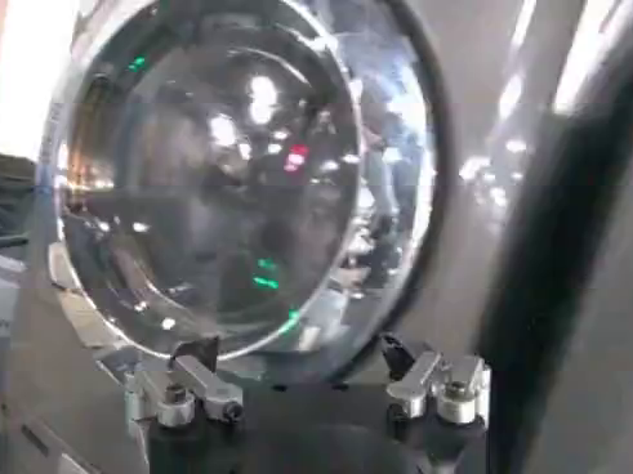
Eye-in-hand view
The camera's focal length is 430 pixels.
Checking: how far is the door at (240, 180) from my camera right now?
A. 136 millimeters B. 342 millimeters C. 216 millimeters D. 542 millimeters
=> D.
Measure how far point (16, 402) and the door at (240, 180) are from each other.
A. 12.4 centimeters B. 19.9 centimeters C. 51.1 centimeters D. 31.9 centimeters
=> C.
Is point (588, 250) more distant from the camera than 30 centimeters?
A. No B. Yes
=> B.
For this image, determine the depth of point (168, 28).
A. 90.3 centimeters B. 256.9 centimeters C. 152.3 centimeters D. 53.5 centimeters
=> D.
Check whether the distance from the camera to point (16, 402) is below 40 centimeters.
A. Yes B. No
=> B.
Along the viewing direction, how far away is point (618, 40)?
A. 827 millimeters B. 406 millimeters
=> B.
